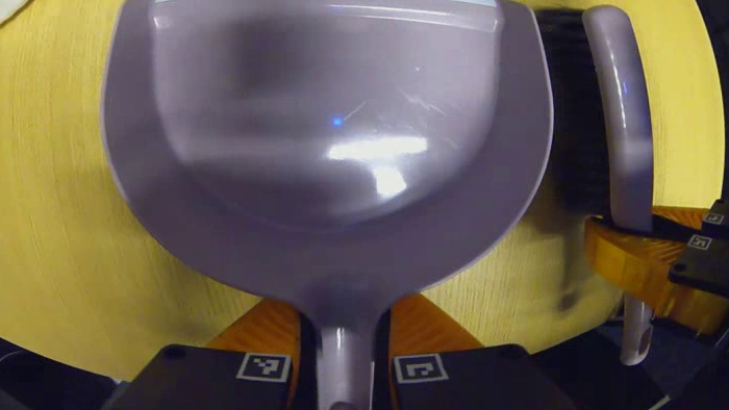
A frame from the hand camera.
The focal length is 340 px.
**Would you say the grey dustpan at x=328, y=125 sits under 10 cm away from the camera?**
No

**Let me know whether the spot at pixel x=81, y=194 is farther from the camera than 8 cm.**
Yes

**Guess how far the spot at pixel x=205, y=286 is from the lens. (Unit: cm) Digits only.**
18.0

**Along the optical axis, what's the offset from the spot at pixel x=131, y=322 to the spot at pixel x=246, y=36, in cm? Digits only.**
-4.7

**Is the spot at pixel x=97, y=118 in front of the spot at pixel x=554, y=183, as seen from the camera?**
Yes

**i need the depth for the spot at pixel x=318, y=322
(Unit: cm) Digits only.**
11.7

